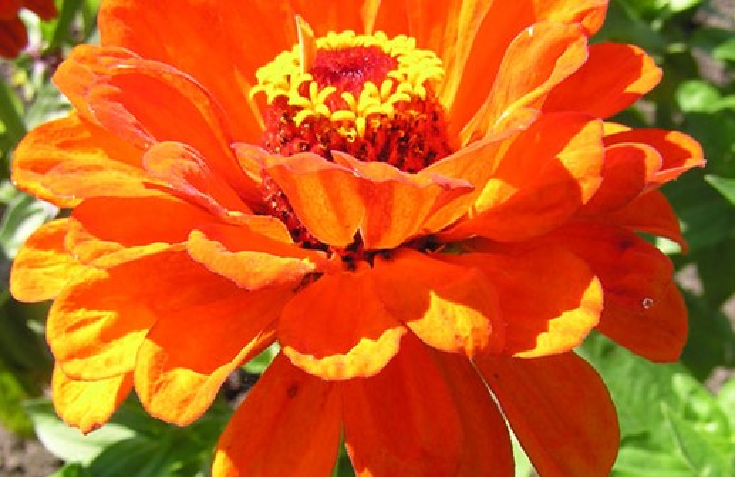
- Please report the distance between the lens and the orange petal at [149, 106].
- Around 20.5 cm.
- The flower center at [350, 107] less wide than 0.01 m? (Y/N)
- N
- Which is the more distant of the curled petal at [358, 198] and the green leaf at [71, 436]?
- My answer is the green leaf.
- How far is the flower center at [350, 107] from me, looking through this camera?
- 20.9 cm from the camera.
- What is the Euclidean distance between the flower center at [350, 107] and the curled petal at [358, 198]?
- 2.6 cm
